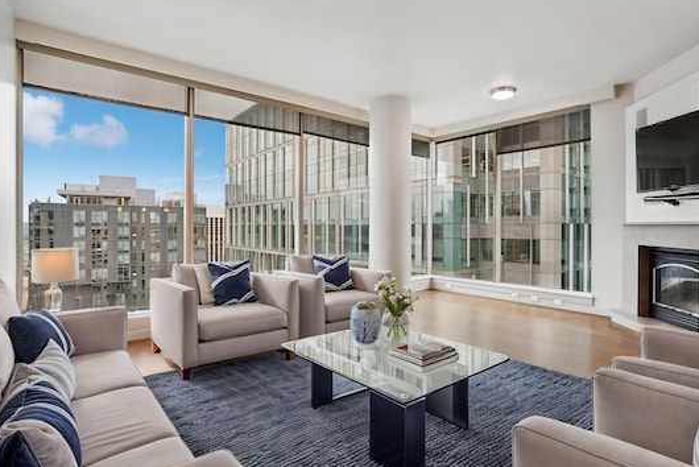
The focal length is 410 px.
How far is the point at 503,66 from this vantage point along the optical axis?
163 inches

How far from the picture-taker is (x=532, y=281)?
5879mm

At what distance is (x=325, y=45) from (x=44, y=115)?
8.49 ft

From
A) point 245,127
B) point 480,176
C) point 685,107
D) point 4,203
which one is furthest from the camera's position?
point 480,176

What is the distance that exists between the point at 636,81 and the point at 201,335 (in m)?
5.20

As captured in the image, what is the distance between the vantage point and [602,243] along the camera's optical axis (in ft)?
16.2

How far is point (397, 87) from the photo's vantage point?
15.9 ft

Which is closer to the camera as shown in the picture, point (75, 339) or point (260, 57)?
point (75, 339)

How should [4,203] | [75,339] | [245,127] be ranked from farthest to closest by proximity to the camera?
[245,127]
[4,203]
[75,339]

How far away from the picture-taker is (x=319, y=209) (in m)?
5.72

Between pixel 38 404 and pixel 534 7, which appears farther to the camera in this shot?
pixel 534 7

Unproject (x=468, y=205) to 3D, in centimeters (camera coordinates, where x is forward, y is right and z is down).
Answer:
(672, 200, -48)

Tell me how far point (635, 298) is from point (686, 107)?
2037 mm

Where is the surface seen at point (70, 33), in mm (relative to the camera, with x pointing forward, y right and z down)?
(3560, -2400, -1725)

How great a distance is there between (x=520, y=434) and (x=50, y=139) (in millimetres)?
4339

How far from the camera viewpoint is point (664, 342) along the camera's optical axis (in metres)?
1.99

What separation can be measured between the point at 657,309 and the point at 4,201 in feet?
19.5

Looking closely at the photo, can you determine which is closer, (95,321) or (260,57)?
(95,321)

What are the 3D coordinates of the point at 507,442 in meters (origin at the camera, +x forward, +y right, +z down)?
(2.11, 0.82, 1.09)

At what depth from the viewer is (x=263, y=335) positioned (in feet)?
11.0

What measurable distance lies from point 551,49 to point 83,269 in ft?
15.9

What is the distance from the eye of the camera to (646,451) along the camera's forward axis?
3.39 feet

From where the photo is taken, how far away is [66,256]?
3109 millimetres
